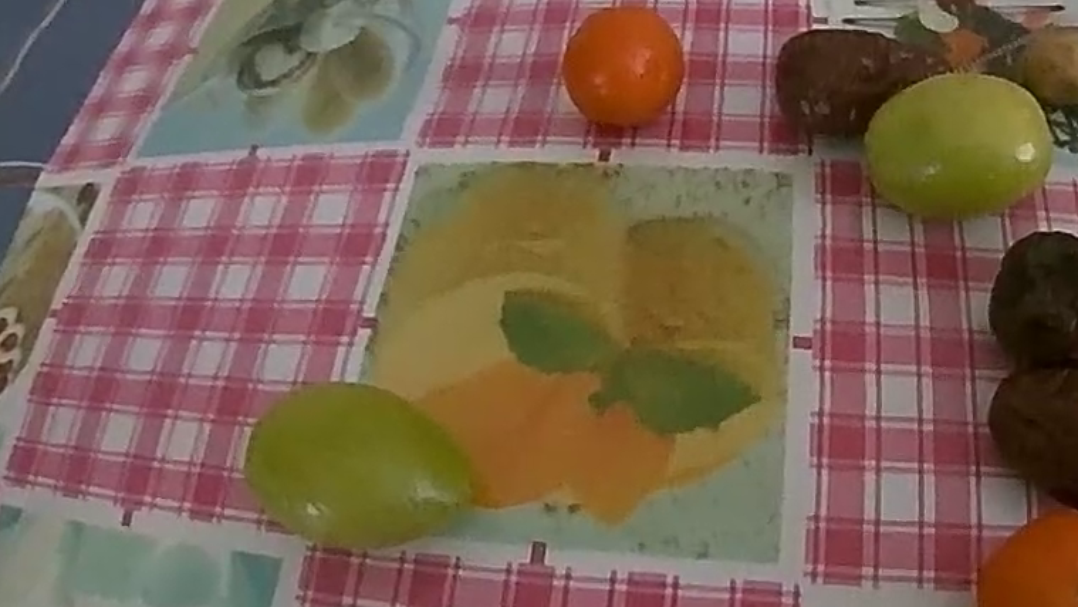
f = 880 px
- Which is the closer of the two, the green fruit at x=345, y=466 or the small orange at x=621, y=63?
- the green fruit
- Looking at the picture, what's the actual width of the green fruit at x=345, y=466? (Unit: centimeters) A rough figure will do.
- 4 centimetres
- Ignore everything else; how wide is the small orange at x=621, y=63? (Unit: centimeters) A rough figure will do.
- 3 centimetres
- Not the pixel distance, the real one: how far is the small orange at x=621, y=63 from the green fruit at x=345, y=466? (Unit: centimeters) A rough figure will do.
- 13 centimetres
